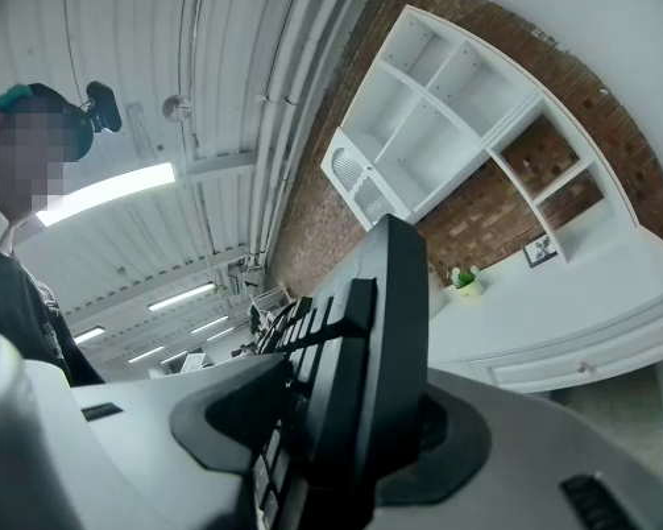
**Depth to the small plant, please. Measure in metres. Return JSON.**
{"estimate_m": 0.87}

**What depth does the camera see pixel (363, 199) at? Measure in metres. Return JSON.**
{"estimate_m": 1.09}

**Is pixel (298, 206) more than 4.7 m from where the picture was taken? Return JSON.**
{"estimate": false}

